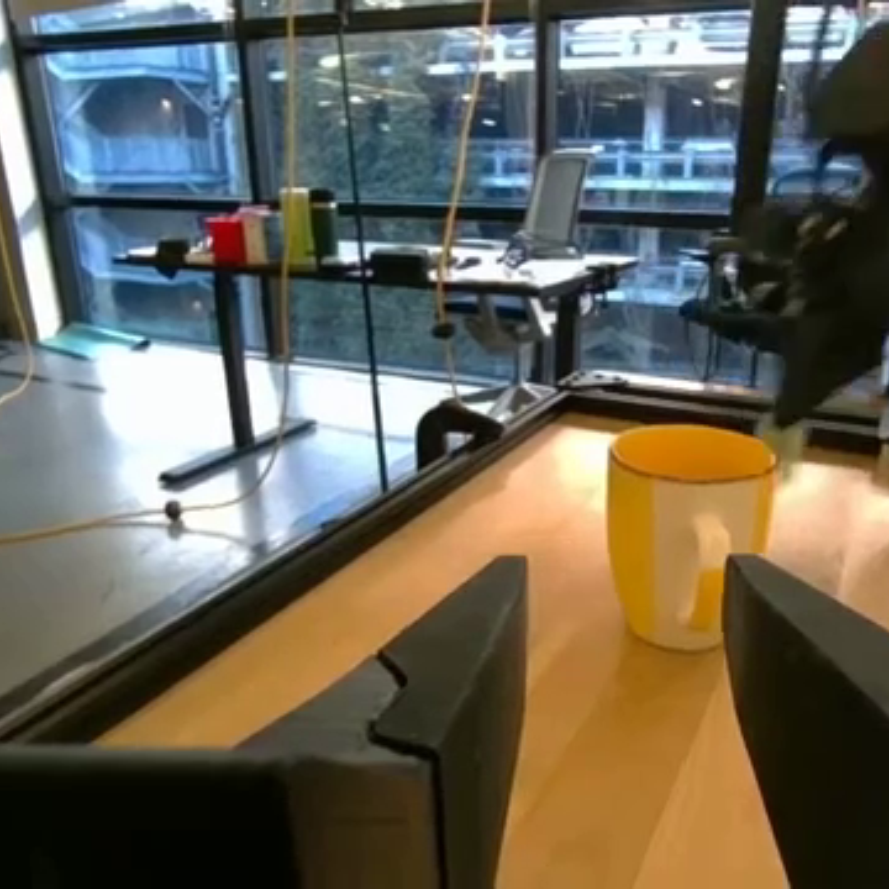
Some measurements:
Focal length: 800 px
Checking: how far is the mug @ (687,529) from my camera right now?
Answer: 38.2 cm
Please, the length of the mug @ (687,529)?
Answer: 12.4 cm
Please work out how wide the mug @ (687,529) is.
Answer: 7.9 cm
